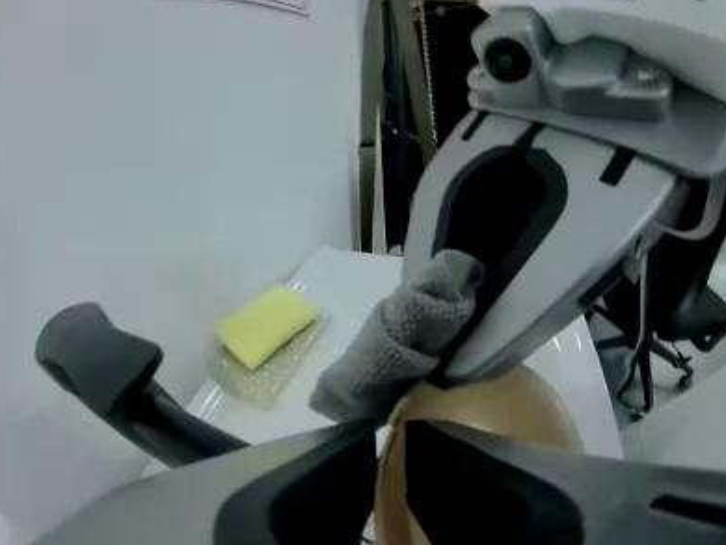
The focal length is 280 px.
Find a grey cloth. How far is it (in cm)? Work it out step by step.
Position in the image: (399, 346)
Edge pixels: (371, 315), (435, 366)
Span in pixels = sqrt((435 - 371)^2 + (366 - 315)^2) = 82 px
Real span: about 3.1 cm
Depth = focal length * real span / span in pixels = 280 * 3.1 / 82 = 10.6 cm
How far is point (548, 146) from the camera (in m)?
0.098
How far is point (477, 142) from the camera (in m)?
0.119
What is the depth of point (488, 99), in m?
0.113
